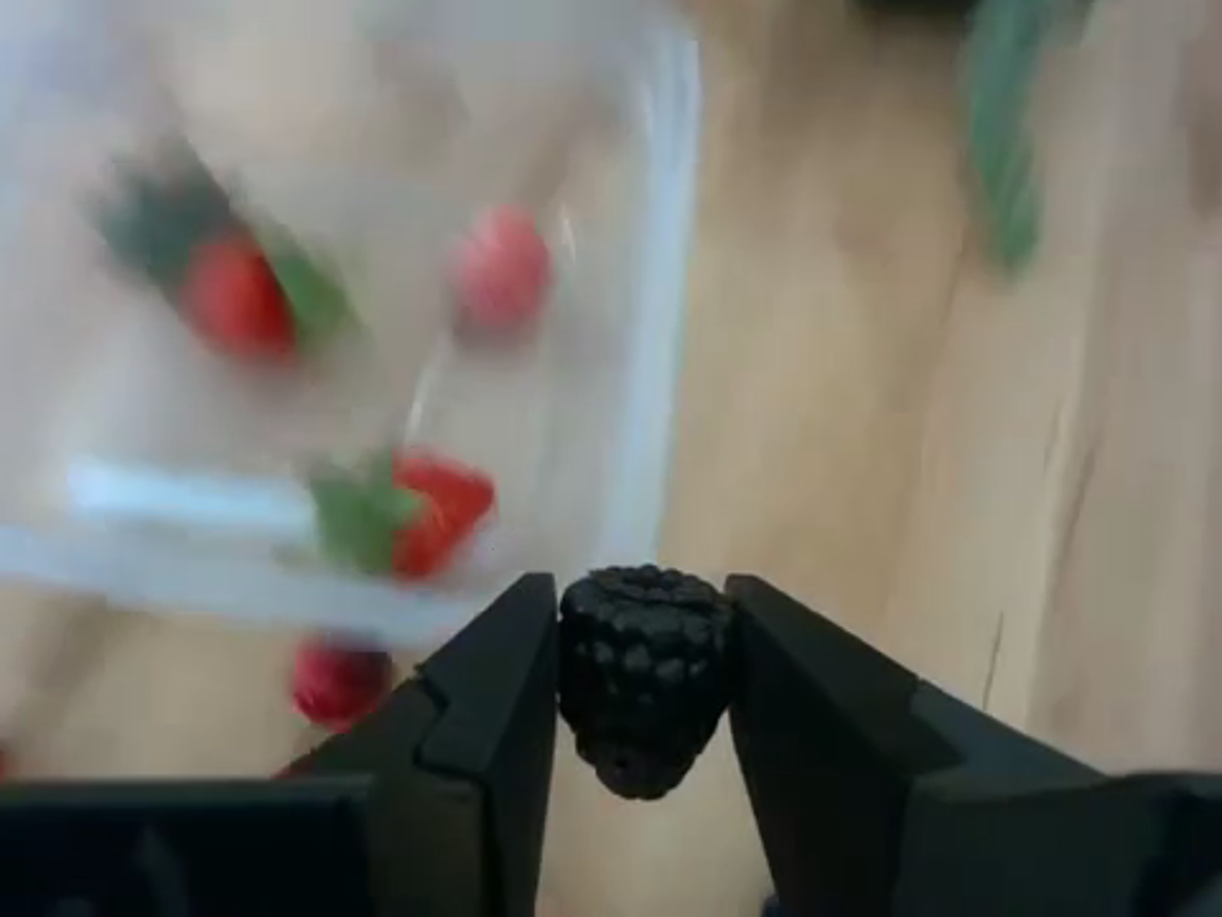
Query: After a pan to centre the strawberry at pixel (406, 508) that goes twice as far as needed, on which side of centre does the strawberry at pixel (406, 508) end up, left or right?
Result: right
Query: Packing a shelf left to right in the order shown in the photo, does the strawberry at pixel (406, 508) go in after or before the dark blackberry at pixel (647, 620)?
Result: before
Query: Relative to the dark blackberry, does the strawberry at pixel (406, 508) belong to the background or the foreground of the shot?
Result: the background
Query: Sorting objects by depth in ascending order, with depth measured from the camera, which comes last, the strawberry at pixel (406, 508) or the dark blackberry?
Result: the strawberry
